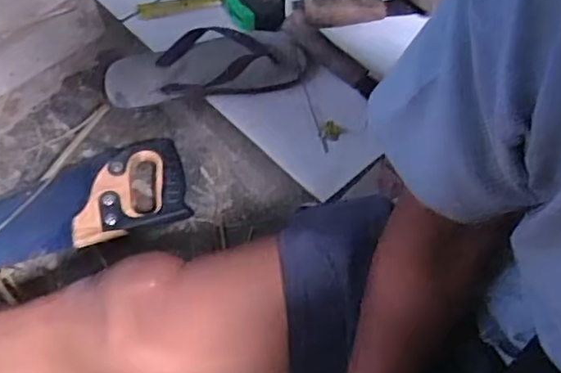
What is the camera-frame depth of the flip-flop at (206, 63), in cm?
81.8
